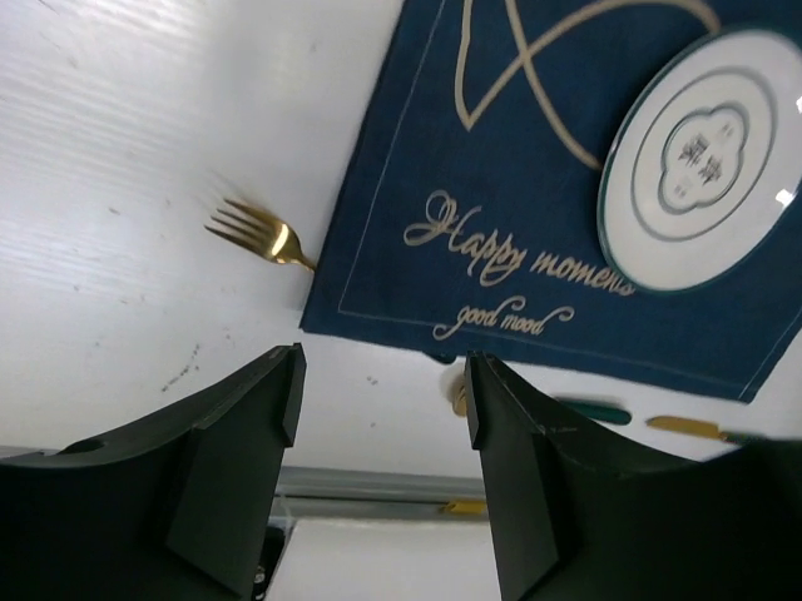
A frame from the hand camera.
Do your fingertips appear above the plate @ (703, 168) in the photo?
no
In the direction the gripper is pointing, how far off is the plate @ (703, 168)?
21.4 cm
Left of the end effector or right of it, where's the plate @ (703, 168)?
right
